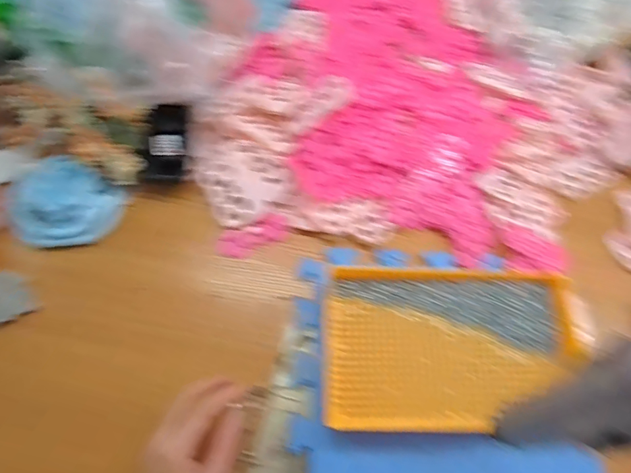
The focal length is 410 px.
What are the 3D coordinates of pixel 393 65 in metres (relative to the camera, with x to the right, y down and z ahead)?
(0.105, -0.227, 0.548)

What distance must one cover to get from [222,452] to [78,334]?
191 millimetres

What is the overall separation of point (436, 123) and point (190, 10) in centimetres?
31.1

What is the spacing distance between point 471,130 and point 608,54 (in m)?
0.258

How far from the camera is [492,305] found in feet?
1.364

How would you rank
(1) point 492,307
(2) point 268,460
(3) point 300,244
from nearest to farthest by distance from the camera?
(2) point 268,460 → (1) point 492,307 → (3) point 300,244

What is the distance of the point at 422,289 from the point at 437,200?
11.6cm

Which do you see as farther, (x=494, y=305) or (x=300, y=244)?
(x=300, y=244)

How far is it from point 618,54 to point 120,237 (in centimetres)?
70.1

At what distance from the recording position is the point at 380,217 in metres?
0.474

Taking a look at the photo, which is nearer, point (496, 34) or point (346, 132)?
point (346, 132)

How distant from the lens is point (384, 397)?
1.243ft

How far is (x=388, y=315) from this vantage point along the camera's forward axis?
0.412 meters

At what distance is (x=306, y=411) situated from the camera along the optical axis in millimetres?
381

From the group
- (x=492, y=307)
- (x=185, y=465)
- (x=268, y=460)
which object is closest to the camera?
(x=185, y=465)

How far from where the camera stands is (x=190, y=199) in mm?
474

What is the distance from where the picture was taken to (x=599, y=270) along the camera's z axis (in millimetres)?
473

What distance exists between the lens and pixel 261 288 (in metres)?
0.449

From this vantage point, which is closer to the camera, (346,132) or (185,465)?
(185,465)

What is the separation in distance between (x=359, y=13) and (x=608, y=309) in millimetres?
498

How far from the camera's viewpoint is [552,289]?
0.415 meters

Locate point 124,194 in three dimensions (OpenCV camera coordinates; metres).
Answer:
(-0.213, -0.047, 0.467)

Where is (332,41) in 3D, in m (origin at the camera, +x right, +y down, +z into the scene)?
(0.024, -0.262, 0.556)
